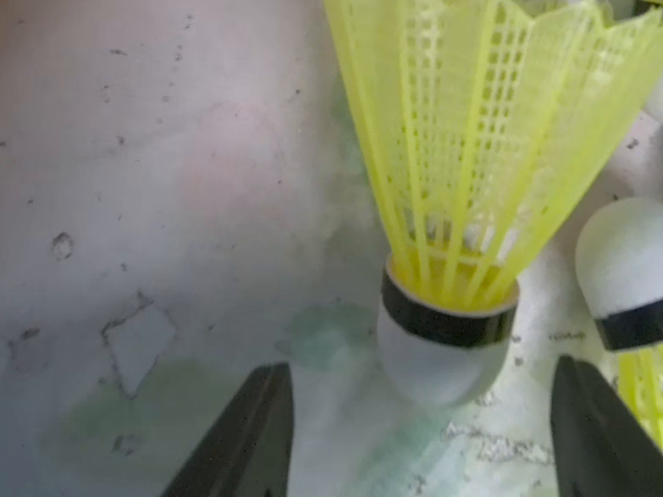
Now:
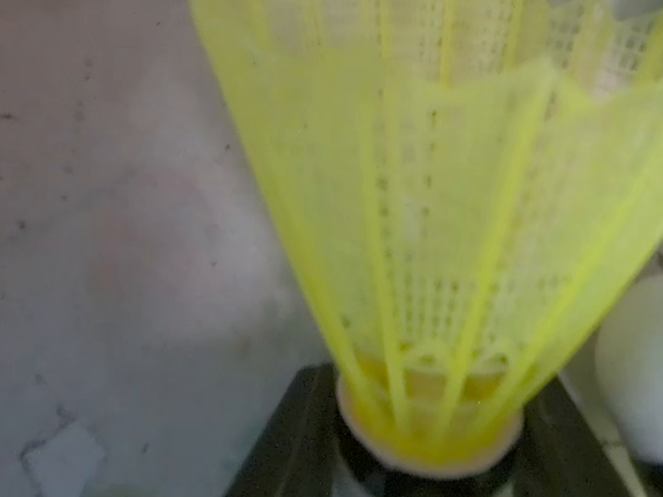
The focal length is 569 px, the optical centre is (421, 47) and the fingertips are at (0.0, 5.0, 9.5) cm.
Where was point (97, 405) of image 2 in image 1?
[172, 291]
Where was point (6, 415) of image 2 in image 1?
[92, 297]
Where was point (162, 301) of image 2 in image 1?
[234, 209]
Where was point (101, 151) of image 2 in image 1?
[193, 86]
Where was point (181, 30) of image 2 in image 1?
out of view
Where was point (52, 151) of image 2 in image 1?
[153, 83]
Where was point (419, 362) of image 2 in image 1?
[433, 208]
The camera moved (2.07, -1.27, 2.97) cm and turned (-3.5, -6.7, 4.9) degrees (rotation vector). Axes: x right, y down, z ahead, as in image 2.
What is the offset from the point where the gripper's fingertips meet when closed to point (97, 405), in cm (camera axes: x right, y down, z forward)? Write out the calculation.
Match in image 1: (172, 291)
Lens distortion: small
Without the rotation = (172, 291) rotated by (3.5, 6.7, -4.9) degrees = (271, 258)
Shift in x = 271 − 97 = 174 px
Pixels from centre = 271 − 421 = -150 px
Depth = (focal length × move right − pixels from centre × move ahead) ÷ shift = (569 × 2.07 − (-150) × 2.97) ÷ 174 = (1177.83 − (-445.5)) ÷ 174 = 1623.33 ÷ 174 = 9.3 cm
Right of the camera ≈ -5.3 cm
Down from the camera ≈ 5.5 cm
Offset = (right, down, depth) − fingertips = (-5.3, 5.5, 9.3) − (0.0, 5.0, 9.5) = (-5.3, 0.5, -0.2) cm
Would closing now pinch that exact spot? no
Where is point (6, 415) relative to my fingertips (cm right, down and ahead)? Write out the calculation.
Match in image 1: (92, 297)
Lens distortion: small
Without the rotation = (92, 297) rotated by (3.5, 6.7, -4.9) degrees = (201, 266)
Shift in x = 201 − 6 = 195 px
Pixels from centre = 201 − 421 = -220 px
Depth = (focal length × move right − pixels from centre × move ahead) ÷ shift = (569 × 2.07 − (-220) × 2.97) ÷ 195 = (1177.83 − (-653.4)) ÷ 195 = 1831.23 ÷ 195 = 9.4 cm
Right of the camera ≈ -6.9 cm
Down from the camera ≈ 5.6 cm
Offset = (right, down, depth) − fingertips = (-6.9, 5.6, 9.4) − (0.0, 5.0, 9.5) = (-6.9, 0.6, -0.1) cm
Would closing now pinch that exact spot? no
